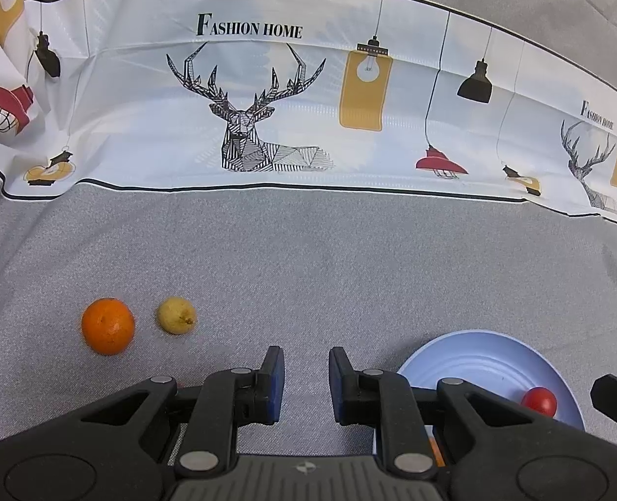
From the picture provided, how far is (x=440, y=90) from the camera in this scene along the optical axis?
1.501 ft

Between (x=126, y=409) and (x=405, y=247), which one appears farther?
(x=405, y=247)

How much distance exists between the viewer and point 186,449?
6.1 cm

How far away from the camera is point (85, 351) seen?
0.218 metres

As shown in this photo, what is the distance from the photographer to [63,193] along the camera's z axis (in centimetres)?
29.8

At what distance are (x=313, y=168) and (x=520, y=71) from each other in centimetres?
37.1

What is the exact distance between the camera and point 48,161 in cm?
34.8

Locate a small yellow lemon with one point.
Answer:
(176,314)

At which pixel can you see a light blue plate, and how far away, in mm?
(480, 356), 266 mm

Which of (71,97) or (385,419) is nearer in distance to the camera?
(385,419)

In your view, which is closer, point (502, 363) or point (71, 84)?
point (502, 363)

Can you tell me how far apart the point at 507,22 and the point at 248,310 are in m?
0.519

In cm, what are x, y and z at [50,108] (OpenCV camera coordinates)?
(-31.7, -17.9, 34.2)

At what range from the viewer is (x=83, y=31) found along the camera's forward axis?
1.028ft

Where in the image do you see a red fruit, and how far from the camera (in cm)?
(539, 400), 23.2 cm

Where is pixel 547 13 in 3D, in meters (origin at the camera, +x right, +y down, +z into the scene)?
(0.365, -0.371, 0.381)

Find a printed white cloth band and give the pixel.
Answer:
[269, 111]

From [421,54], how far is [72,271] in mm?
474

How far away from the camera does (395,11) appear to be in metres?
0.383

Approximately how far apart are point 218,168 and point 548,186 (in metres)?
0.484

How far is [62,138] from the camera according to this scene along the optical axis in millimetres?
375
